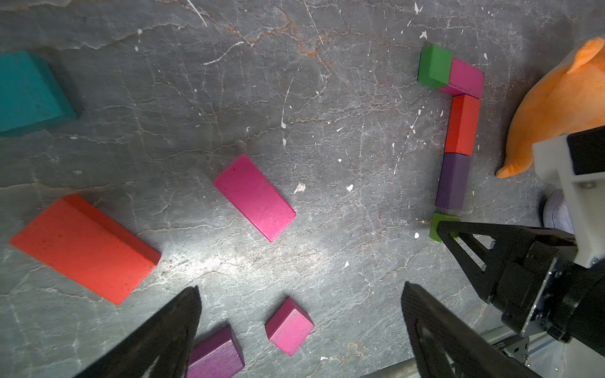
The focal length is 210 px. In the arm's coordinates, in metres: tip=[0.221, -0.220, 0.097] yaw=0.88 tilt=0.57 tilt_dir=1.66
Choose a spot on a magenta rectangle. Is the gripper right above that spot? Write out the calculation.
Magenta rectangle: pixel (254, 197)
Going straight down, the gripper lands at: (258, 240)
Gap right in the image ~ -0.007 m
Gap up in the image ~ 0.035 m
Image right, in the arm's axes = (cos(yaw), sin(yaw)) = (cos(0.88), sin(0.88)) = (0.637, 0.771)
Image up, in the arm's axes = (-sin(yaw), cos(yaw)) = (-0.771, 0.637)
Move = gap right * image right + gap up * image up = -0.007 * (0.637, 0.771) + 0.035 * (-0.771, 0.637) = (-0.031, 0.017) m
New position = tip + move = (0.221, -0.220) + (-0.031, 0.017) = (0.190, -0.203) m
Distance to move = sqrt((-0.031)**2 + 0.017**2) = 0.035 m
Lined up (within 0.02 m)? 0.035 >= 0.02, so no
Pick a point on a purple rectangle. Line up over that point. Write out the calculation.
Purple rectangle: pixel (216, 354)
Going straight down, the gripper lands at: (258, 240)
Gap right in the image ~ -0.035 m
Gap up in the image ~ -0.072 m
Image right, in the arm's axes = (cos(yaw), sin(yaw)) = (cos(0.88), sin(0.88)) = (0.637, 0.771)
Image up, in the arm's axes = (-sin(yaw), cos(yaw)) = (-0.771, 0.637)
Move = gap right * image right + gap up * image up = -0.035 * (0.637, 0.771) + (-0.072) * (-0.771, 0.637) = (0.033, -0.073) m
New position = tip + move = (0.221, -0.220) + (0.033, -0.073) = (0.254, -0.293) m
Distance to move = sqrt(0.033**2 + (-0.073)**2) = 0.080 m
Lined up before moving (within 0.02 m)? 0.080 >= 0.02, so no
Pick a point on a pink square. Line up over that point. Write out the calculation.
Pink square: pixel (290, 326)
Going straight down, the gripper lands at: (258, 240)
Gap right in the image ~ 0.023 m
Gap up in the image ~ -0.068 m
Image right, in the arm's axes = (cos(yaw), sin(yaw)) = (cos(0.88), sin(0.88)) = (0.637, 0.771)
Image up, in the arm's axes = (-sin(yaw), cos(yaw)) = (-0.771, 0.637)
Move = gap right * image right + gap up * image up = 0.023 * (0.637, 0.771) + (-0.068) * (-0.771, 0.637) = (0.067, -0.026) m
New position = tip + move = (0.221, -0.220) + (0.067, -0.026) = (0.288, -0.246) m
Distance to move = sqrt(0.067**2 + (-0.026)**2) = 0.072 m
Lined up before moving (within 0.02 m)? 0.072 >= 0.02, so no
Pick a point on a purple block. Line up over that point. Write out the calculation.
Purple block: pixel (453, 181)
Going straight down, the gripper lands at: (258, 240)
Gap right in the image ~ 0.215 m
Gap up in the image ~ 0.039 m
Image right, in the arm's axes = (cos(yaw), sin(yaw)) = (cos(0.88), sin(0.88)) = (0.637, 0.771)
Image up, in the arm's axes = (-sin(yaw), cos(yaw)) = (-0.771, 0.637)
Move = gap right * image right + gap up * image up = 0.215 * (0.637, 0.771) + 0.039 * (-0.771, 0.637) = (0.107, 0.191) m
New position = tip + move = (0.221, -0.220) + (0.107, 0.191) = (0.328, -0.029) m
Distance to move = sqrt(0.107**2 + 0.191**2) = 0.219 m
Lined up before moving (within 0.02 m)? 0.219 >= 0.02, so no
